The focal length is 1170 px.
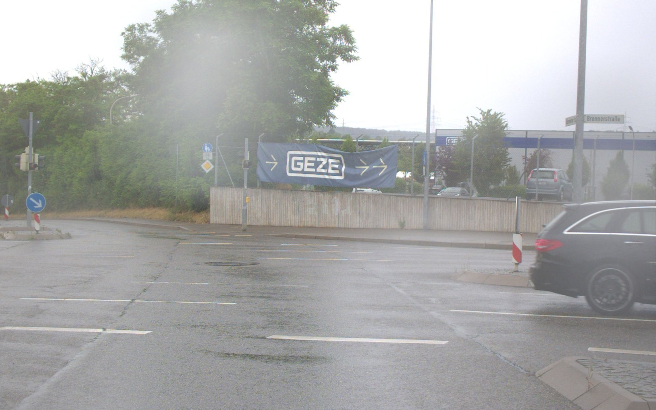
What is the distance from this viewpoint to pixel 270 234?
38613 millimetres

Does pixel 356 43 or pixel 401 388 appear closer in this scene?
pixel 401 388

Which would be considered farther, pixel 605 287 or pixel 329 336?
pixel 605 287

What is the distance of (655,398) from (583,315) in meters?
6.91

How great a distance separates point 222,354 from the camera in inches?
418

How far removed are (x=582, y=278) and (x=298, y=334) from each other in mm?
4226

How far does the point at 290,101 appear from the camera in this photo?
161 ft

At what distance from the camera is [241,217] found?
46278mm

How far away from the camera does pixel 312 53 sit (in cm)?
4806

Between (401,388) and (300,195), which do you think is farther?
(300,195)

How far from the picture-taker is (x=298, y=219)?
44101mm

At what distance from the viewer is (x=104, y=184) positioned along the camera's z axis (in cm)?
7913

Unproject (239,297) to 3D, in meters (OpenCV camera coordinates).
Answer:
(-1.20, 1.33, 16.24)

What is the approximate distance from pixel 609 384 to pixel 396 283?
10.9 meters

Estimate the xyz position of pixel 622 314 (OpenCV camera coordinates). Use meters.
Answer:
(3.72, 1.42, 14.72)

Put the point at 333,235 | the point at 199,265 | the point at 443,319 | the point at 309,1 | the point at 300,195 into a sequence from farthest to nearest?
the point at 309,1
the point at 300,195
the point at 333,235
the point at 199,265
the point at 443,319

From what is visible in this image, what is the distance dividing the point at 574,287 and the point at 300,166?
98.3 ft

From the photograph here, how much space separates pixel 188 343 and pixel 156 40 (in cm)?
4839

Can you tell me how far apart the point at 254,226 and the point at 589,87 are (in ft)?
75.3

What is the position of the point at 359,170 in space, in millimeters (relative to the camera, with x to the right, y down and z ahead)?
(1217, -1098, 42161)

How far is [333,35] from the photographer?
1980 inches

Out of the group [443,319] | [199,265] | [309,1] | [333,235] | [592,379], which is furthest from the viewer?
[309,1]

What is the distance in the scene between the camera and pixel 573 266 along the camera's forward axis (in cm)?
1467
